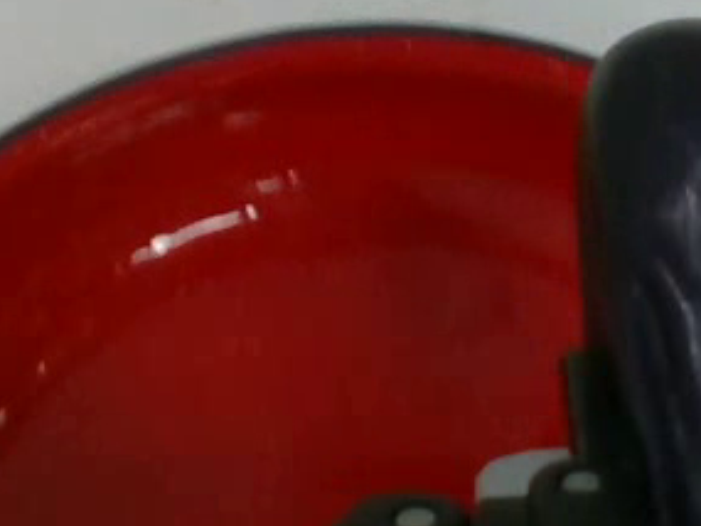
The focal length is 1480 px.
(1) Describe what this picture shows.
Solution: A blurry close-up shows a glossy red dish with a dark rim on a pale surface, with a smooth, dark purple-black object along the right side and parts of a gripper at the bottom.
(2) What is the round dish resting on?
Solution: It is resting on a pale, light grey surface.
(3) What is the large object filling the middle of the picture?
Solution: It is a shiny red dish, like a plate or shallow bowl.
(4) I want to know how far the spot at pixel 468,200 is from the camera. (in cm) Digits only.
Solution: 30.4
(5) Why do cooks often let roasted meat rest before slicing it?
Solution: Resting helps the meat hold on to more of its juices when it is cut.
